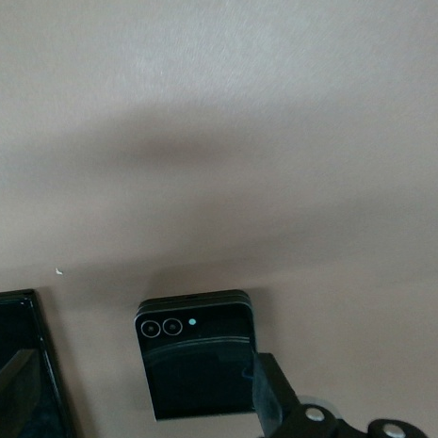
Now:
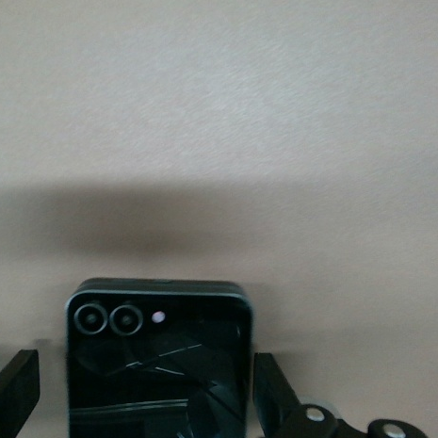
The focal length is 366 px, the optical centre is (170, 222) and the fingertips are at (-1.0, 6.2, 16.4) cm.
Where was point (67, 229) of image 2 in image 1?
[124, 273]
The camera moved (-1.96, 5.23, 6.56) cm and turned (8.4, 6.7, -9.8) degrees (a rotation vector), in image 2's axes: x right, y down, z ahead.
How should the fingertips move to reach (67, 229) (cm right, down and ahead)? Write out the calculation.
Same point in image 1: (124, 273)
Lens distortion: small
Corrected for the turn = (124, 273) rotated by (-8.4, -6.7, 9.8) degrees = (64, 318)
Shift in y = 318 − 229 = 89 px
Pixels from centre = 318 − 222 = 96 px
Depth = (focal length × move down − pixels from centre × move ahead) / shift = (366 × 5.23 − 96 × 6.56) / 89 = (1914.18 − 629.76) / 89 = 1284.42 / 89 = 14.4 cm
Right of the camera = (x − centre x) × depth / focal length = (67 − 170) × 14.4 / 366 = -4.1 cm
Down from the camera = (y − centre y) × depth / focal length = (229 − 222) × 14.4 / 366 = 0.3 cm
Offset = (right, down, depth) − fingertips = (-4.1, 0.3, 14.4) − (-1.0, 6.2, 16.4) = (-3.1, -5.9, -2.0) cm
Would the fingertips close on that exact spot? no
